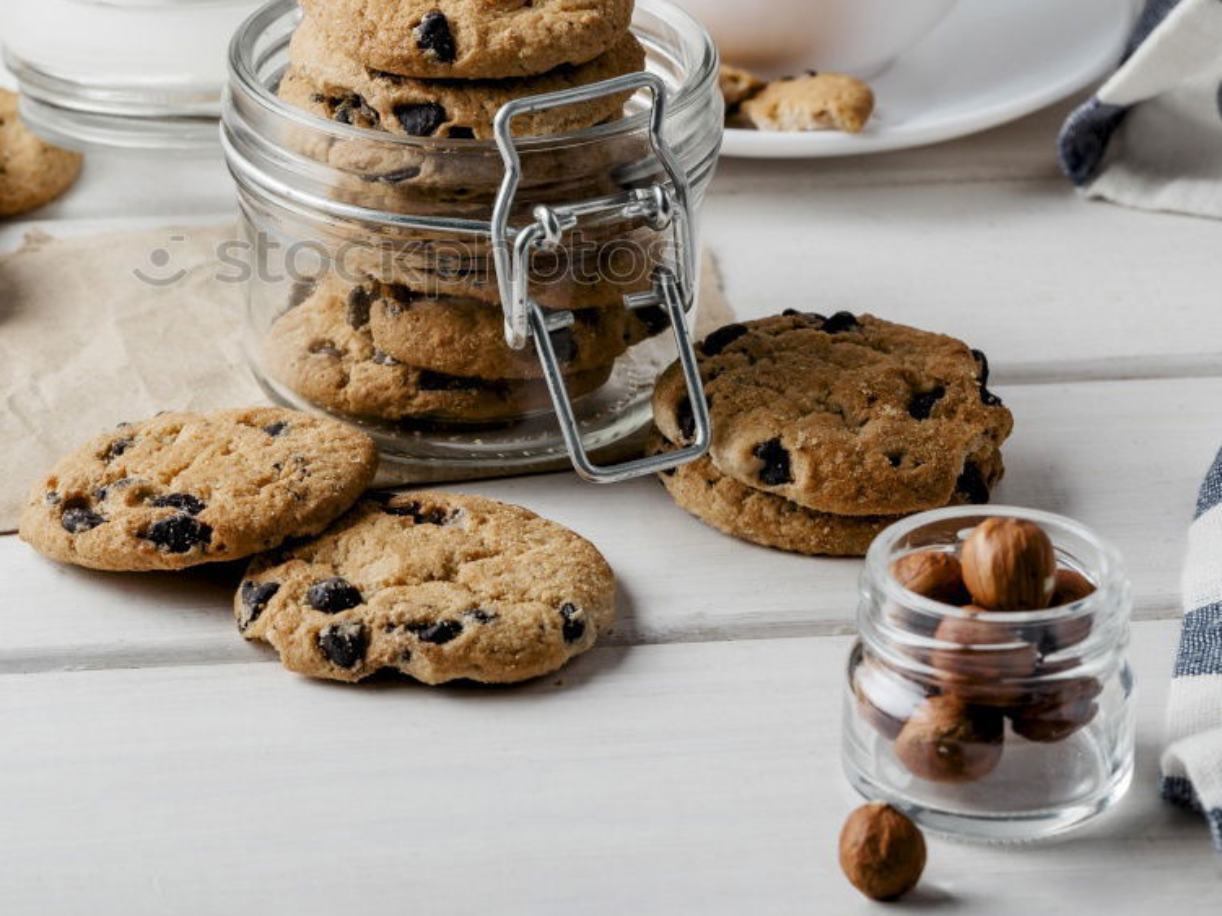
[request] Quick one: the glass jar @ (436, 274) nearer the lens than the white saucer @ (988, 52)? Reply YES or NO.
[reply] YES
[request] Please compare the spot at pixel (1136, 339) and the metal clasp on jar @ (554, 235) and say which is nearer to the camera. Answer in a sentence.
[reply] Looking at the spot at pixel (1136, 339) and the metal clasp on jar @ (554, 235), the camera sits closer to the metal clasp on jar @ (554, 235).
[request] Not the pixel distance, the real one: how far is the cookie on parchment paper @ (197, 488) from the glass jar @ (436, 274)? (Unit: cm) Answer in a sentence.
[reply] distance from the cookie on parchment paper @ (197, 488) to the glass jar @ (436, 274) is roughly 5.8 centimetres
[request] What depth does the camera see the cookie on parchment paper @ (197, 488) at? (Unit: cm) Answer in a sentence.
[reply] Along the camera's viewing axis, the cookie on parchment paper @ (197, 488) is 54.3 centimetres out.
